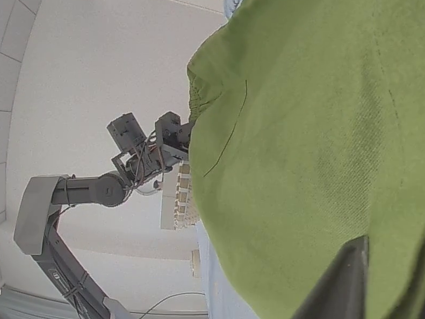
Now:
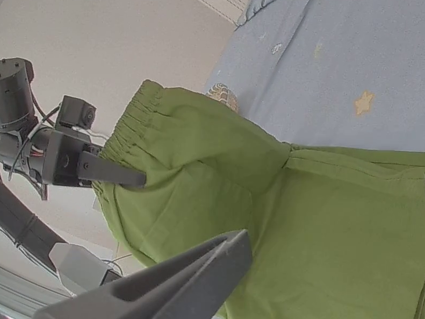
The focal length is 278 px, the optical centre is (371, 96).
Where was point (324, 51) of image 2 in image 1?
hidden
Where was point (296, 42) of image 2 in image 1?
hidden
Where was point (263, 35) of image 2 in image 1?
hidden
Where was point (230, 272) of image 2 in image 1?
on the gripper
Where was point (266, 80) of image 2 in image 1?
hidden
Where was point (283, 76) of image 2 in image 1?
hidden
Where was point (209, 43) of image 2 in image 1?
hidden
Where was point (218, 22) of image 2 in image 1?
[222, 22]
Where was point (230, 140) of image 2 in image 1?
moved
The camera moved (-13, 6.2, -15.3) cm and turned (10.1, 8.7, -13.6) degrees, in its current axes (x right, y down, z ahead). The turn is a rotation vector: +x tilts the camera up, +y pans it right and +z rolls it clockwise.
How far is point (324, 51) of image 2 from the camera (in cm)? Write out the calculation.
Match in image 1: hidden, so can't triangulate
Depth ≈ 51.0 cm
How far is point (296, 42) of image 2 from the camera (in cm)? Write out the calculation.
Match in image 1: hidden, so can't triangulate
Depth ≈ 62.6 cm
